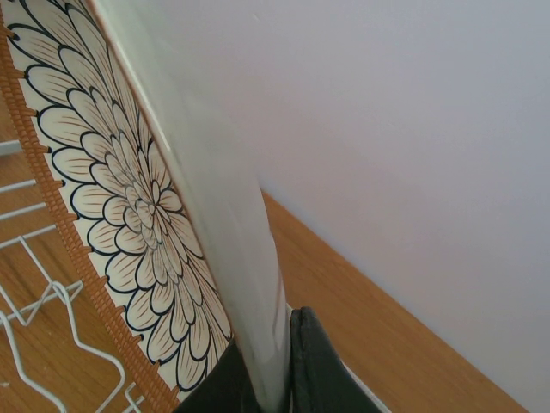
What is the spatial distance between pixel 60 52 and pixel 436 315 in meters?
0.51

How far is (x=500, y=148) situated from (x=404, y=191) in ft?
0.37

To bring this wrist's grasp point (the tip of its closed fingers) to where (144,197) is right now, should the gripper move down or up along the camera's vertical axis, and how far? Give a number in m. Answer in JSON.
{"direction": "up", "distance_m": 0.037}

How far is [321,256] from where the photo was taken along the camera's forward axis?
47.9 cm

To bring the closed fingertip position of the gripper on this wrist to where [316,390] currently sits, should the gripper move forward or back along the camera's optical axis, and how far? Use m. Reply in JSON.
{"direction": "back", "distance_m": 0.042}

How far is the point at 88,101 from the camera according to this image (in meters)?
0.17

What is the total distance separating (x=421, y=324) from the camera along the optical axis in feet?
1.58

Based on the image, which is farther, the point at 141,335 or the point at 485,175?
the point at 485,175

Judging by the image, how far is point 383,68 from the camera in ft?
1.22

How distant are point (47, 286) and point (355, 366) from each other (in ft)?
1.07

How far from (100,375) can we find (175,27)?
1.481ft

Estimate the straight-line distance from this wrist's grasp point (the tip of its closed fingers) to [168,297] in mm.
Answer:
101

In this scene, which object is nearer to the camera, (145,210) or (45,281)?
(145,210)

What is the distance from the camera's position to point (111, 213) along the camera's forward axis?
0.19 m

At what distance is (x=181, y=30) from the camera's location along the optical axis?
1.588 ft

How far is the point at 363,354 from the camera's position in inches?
15.77

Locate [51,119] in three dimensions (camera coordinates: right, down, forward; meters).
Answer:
(-0.115, -0.044, 0.172)

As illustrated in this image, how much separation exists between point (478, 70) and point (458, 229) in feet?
0.59

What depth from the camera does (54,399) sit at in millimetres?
240

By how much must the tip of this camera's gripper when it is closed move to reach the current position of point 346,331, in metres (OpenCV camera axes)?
(0.087, 0.123, 0.317)

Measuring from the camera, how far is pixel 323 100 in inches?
16.58

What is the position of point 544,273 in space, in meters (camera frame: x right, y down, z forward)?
(0.307, 0.078, 0.379)

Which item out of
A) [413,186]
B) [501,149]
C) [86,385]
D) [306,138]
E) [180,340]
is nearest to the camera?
[180,340]

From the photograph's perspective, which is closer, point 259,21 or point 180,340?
point 180,340

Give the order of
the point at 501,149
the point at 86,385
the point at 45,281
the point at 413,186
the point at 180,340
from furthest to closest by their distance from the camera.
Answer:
1. the point at 413,186
2. the point at 501,149
3. the point at 45,281
4. the point at 86,385
5. the point at 180,340

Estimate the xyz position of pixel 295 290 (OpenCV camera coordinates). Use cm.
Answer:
(2.5, 10.6, 41.7)
